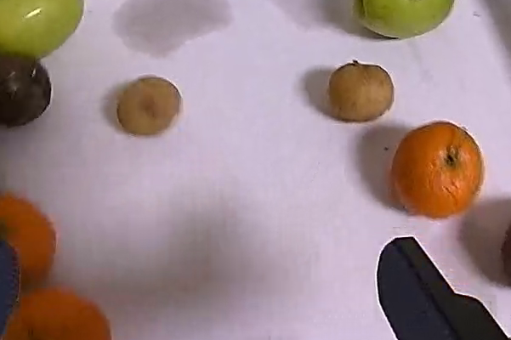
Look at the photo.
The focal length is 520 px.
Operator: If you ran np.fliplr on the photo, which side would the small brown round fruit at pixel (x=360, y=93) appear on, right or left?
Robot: left
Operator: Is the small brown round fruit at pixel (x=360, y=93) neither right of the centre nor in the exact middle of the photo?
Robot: no
